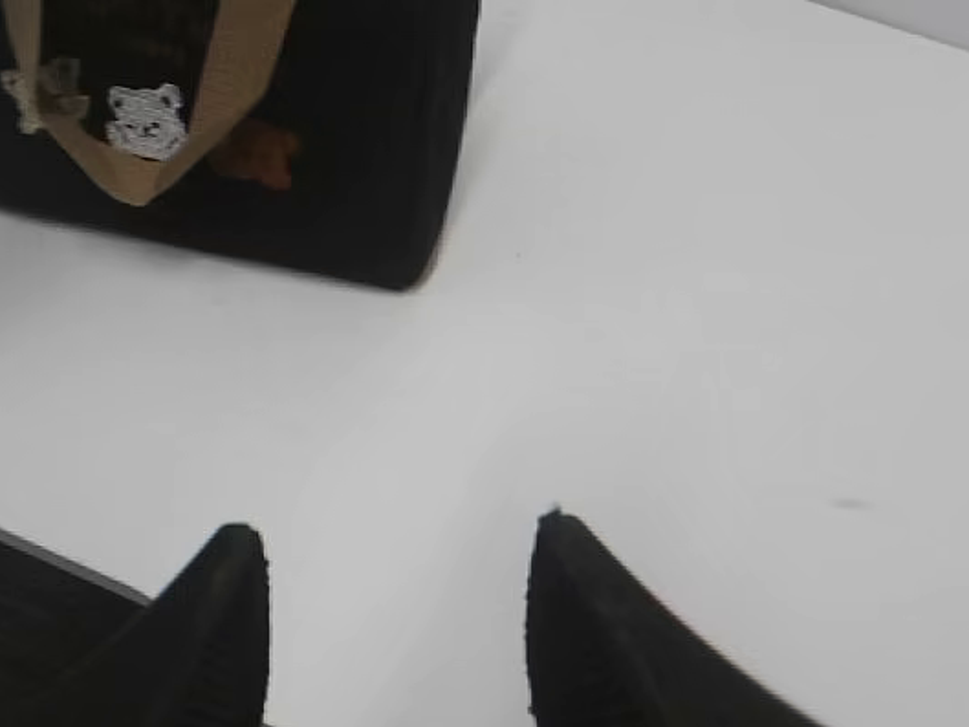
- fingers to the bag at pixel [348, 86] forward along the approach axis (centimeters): 28.1
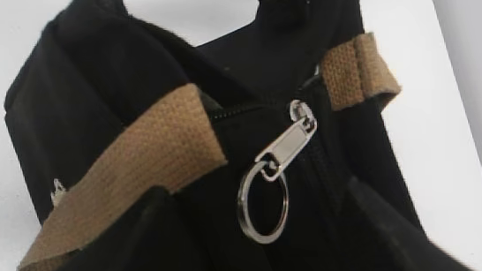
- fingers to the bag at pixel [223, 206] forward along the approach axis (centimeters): 0.6
